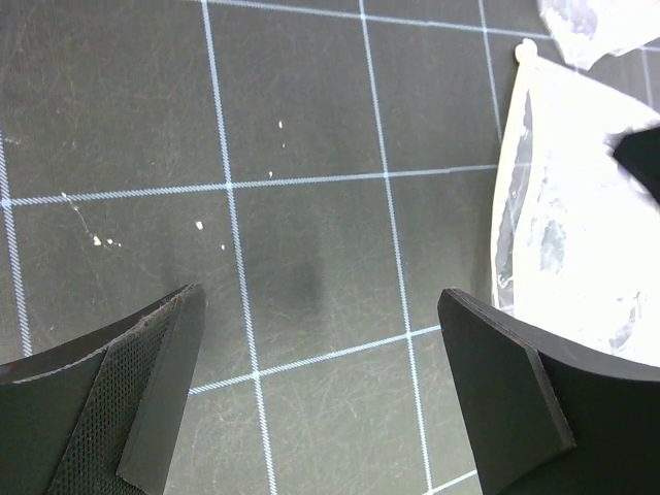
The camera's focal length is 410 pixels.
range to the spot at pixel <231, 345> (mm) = 224
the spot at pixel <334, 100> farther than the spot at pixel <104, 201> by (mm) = 55
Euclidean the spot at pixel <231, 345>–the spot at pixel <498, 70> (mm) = 285
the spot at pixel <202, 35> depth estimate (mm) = 227
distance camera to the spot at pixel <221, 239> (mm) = 225
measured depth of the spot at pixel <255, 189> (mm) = 234
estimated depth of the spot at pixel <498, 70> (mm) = 316
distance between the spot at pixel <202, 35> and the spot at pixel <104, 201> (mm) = 108
